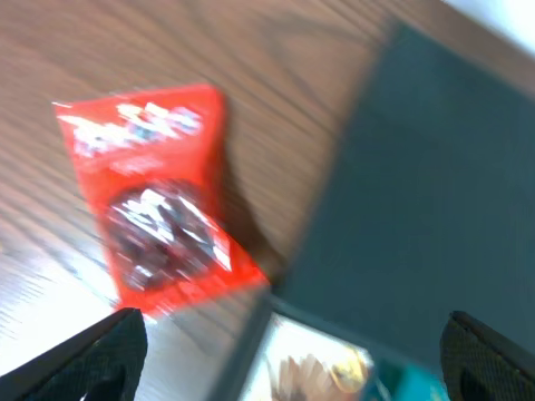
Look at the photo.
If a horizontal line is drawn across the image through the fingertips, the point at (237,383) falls below it.
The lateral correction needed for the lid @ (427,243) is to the right.
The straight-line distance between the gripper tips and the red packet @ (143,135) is 219 millimetres.
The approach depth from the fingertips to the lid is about 149 millimetres.
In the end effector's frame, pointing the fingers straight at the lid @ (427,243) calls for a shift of 98 millimetres right and 69 millimetres down.
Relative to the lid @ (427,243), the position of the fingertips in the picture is lower.
